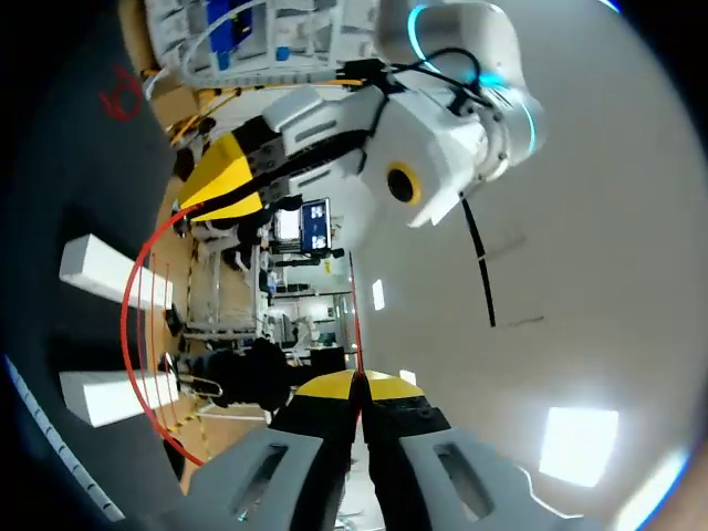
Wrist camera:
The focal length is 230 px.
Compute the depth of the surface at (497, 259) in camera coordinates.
1.66 m.
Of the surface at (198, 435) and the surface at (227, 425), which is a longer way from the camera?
The surface at (227, 425).
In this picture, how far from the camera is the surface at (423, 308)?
3.04 m.
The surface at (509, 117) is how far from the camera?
0.13 m.
